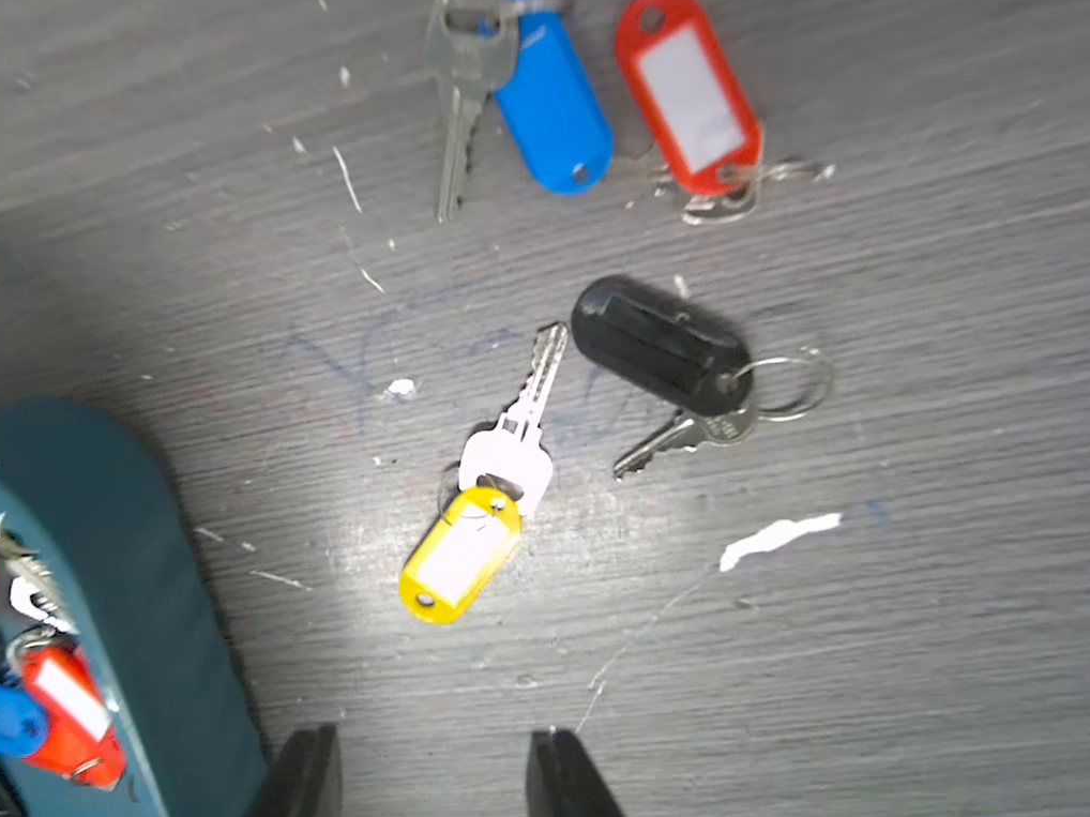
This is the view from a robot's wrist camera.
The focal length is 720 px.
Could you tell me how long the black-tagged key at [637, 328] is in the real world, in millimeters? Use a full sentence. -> The real-world length of the black-tagged key at [637, 328] comes to approximately 49 mm.
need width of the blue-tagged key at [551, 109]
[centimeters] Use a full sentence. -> For the blue-tagged key at [551, 109], the width is 2.3 cm.
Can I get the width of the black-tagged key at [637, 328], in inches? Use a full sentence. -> Measured across, the black-tagged key at [637, 328] comes to 0.9 in.
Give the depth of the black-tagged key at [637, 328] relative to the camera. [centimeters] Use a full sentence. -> The z-distance from the camera to the black-tagged key at [637, 328] is 19.2 cm.
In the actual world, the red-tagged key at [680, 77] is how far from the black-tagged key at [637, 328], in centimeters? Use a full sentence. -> The 3D distance between the red-tagged key at [680, 77] and the black-tagged key at [637, 328] comes to 5.9 cm.
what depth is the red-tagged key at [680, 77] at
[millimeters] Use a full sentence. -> Measured from the camera, the red-tagged key at [680, 77] is 174 mm away.
